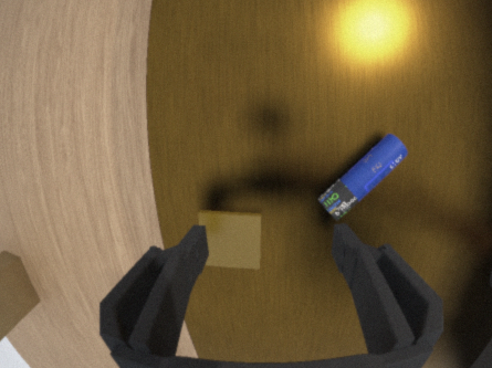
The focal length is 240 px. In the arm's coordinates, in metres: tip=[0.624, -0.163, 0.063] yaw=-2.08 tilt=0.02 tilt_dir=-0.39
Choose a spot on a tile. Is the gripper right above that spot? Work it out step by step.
Tile: pixel (232, 238)
Where the gripper would land: (270, 228)
Error right in the image ≈ -0.027 m
Error up in the image ≈ -0.006 m
Image right, in the arm's axes = (cos(yaw), sin(yaw)) = (cos(-2.08), sin(-2.08)) = (-0.487, -0.873)
Image up, in the arm's axes = (-sin(yaw), cos(yaw)) = (0.873, -0.487)
Move = error right * image right + error up * image up = -0.027 * (-0.487, -0.873) + (-0.006) * (0.873, -0.487) = (0.008, 0.026) m
New position = tip + move = (0.624, -0.163) + (0.008, 0.026) = (0.632, -0.137) m
Length of the move = sqrt(0.008^2 + 0.026^2) = 0.027 m
Lined up (within 0.02 m)? 0.027 >= 0.02, so no
